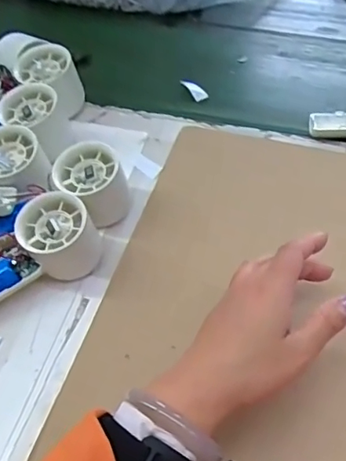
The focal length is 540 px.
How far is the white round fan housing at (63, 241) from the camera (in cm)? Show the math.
Opposite edges: (36, 196), (83, 277)
Real span ≈ 7.8 cm
Span in the image = √((83 - 36)² + (277 - 196)²) = 94 px
Distance = focal length × real span / span in the image = 540 × 7.8 / 94 = 44.8 cm
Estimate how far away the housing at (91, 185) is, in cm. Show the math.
Opposite edges: (61, 153), (125, 216)
Real span ≈ 8.0 cm
Span in the image = √((125 - 61)² + (216 - 153)²) = 90 px
Distance = focal length × real span / span in the image = 540 × 8.0 / 90 = 48.0 cm
